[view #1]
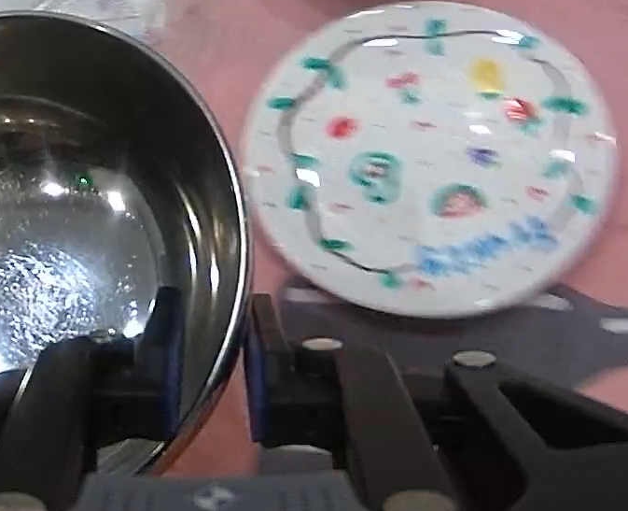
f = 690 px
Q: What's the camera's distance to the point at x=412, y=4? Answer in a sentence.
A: The picture puts the point at x=412, y=4 at a depth of 29.3 centimeters.
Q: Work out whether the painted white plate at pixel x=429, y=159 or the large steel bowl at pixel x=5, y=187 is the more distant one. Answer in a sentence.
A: Of the painted white plate at pixel x=429, y=159 and the large steel bowl at pixel x=5, y=187, the one farther from the camera is the painted white plate.
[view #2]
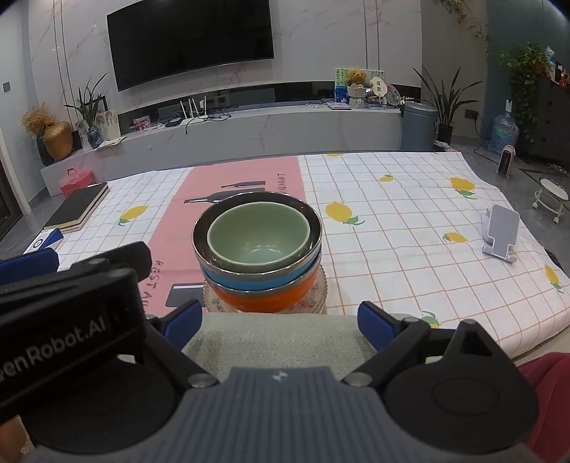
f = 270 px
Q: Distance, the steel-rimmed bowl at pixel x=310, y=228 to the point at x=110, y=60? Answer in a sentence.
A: The straight-line distance between the steel-rimmed bowl at pixel x=310, y=228 and the point at x=110, y=60 is 221.9 centimeters.
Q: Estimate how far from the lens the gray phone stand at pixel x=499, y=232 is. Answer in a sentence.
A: Seen from the camera, the gray phone stand at pixel x=499, y=232 lies at a depth of 33.8 centimeters.
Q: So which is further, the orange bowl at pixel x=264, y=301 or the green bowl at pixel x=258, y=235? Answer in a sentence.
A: Looking at the orange bowl at pixel x=264, y=301 and the green bowl at pixel x=258, y=235, the one further back is the green bowl.
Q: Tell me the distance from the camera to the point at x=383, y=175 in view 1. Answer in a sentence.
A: The depth of the point at x=383, y=175 in view 1 is 26.4 centimeters.
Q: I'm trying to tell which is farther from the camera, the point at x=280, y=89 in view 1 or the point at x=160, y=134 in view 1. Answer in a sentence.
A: Of the point at x=280, y=89 in view 1 and the point at x=160, y=134 in view 1, the one sitting further away is the point at x=280, y=89 in view 1.
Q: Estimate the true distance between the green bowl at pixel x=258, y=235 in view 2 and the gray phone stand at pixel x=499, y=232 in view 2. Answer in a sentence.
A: distance from the green bowl at pixel x=258, y=235 in view 2 to the gray phone stand at pixel x=499, y=232 in view 2 is roughly 39.3 centimeters
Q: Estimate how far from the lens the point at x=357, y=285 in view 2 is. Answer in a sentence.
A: The estimated depth of the point at x=357, y=285 in view 2 from the camera is 32.9 centimeters.
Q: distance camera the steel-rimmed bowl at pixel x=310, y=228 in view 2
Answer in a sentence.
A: Looking through the camera, the steel-rimmed bowl at pixel x=310, y=228 in view 2 is about 24.7 centimeters away.
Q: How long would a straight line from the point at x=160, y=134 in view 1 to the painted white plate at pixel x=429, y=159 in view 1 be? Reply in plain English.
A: Straight-line distance, the point at x=160, y=134 in view 1 to the painted white plate at pixel x=429, y=159 in view 1: 13.7 centimeters.
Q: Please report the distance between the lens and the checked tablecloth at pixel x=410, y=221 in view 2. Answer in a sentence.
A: From the lens, the checked tablecloth at pixel x=410, y=221 in view 2 is about 42.8 centimeters away.
